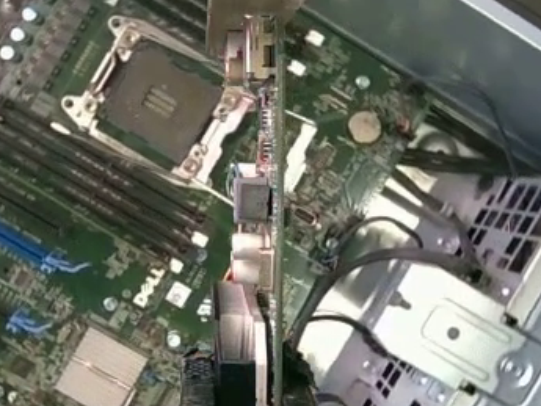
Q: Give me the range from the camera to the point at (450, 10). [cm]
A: 25.3 cm
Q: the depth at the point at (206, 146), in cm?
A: 36.6 cm
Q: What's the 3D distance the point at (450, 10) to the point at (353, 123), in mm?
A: 130 mm
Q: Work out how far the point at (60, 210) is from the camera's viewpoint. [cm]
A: 36.2 cm
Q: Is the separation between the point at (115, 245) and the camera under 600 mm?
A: yes
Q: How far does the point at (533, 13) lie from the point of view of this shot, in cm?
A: 23.7 cm
